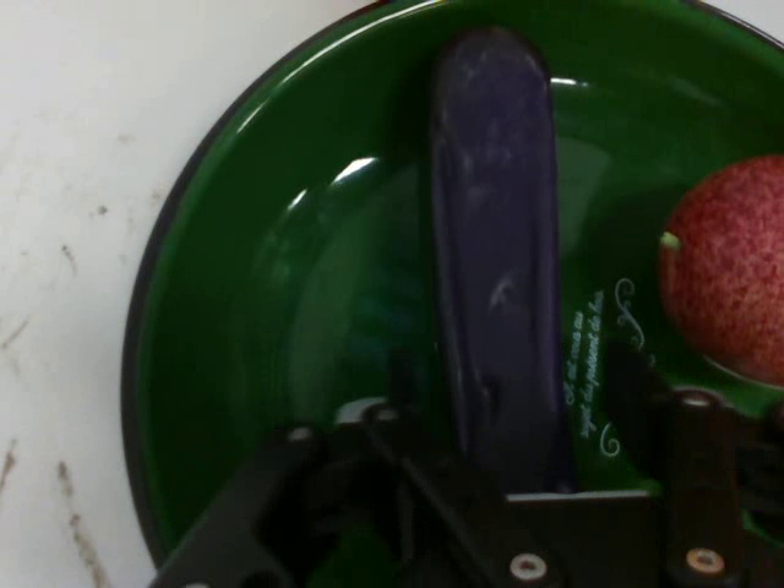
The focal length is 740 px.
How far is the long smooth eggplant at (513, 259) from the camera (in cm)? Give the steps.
True span ~ 3.0 cm
Edges: (436, 263), (558, 258)
Span in pixels = sqrt((558 - 436)**2 + (263 - 258)**2) = 122 px
Depth = focal length * true span / span in pixels = 740 * 3.0 / 122 = 18.2 cm
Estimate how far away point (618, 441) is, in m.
0.215
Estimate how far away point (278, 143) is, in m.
0.214
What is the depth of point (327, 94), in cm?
21.5
